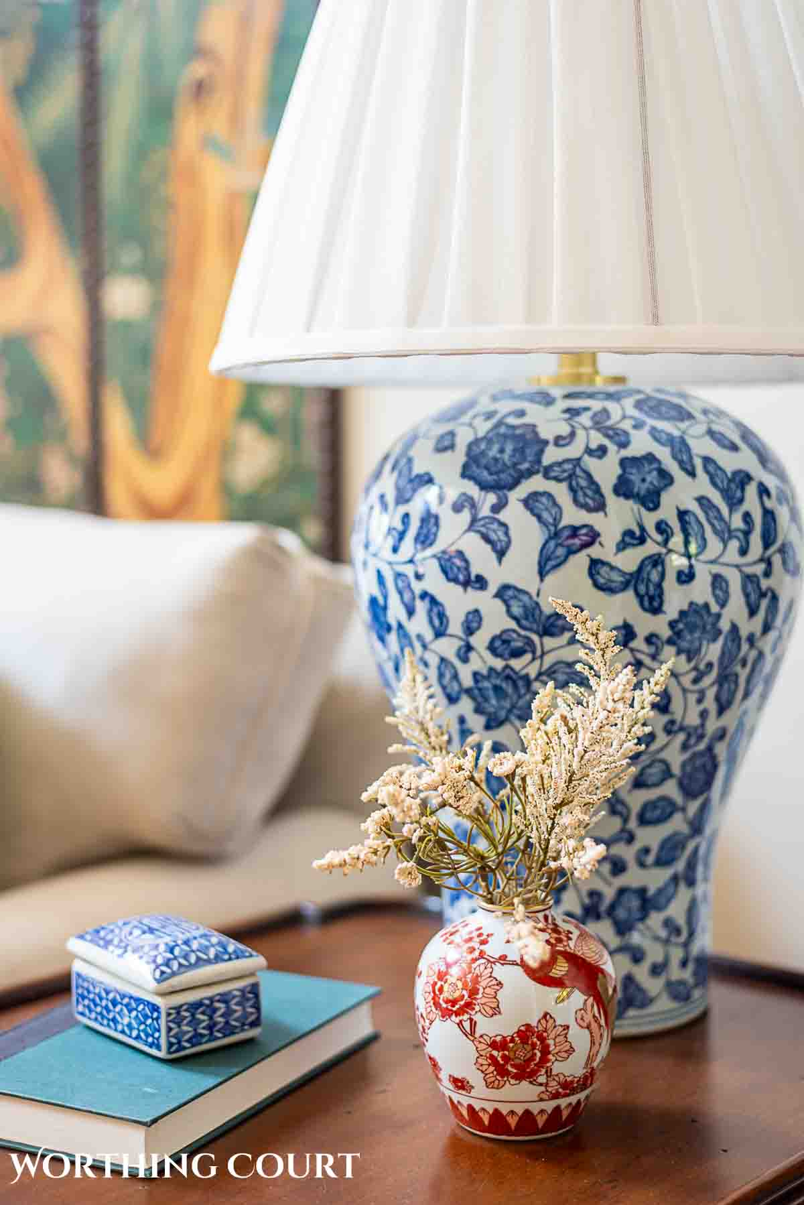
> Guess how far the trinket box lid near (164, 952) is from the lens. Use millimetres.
~1027 millimetres
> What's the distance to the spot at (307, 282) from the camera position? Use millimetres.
~1009 millimetres
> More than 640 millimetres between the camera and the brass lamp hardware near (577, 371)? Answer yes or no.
yes
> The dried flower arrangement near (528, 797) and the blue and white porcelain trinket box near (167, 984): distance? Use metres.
~0.204 metres
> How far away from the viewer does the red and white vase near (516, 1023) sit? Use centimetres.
~95.0 centimetres
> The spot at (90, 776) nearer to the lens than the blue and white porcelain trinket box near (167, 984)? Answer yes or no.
no
